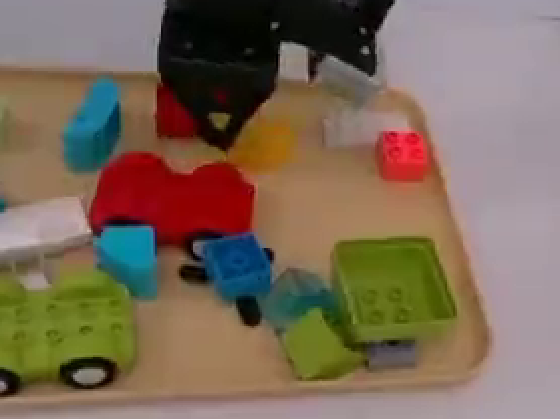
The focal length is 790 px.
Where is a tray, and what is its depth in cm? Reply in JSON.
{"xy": [327, 198], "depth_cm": 54.8}
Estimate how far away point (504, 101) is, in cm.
66.7
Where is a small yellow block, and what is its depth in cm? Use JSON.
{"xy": [262, 148], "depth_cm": 54.5}
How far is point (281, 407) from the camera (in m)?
0.446
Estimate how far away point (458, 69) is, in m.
0.682
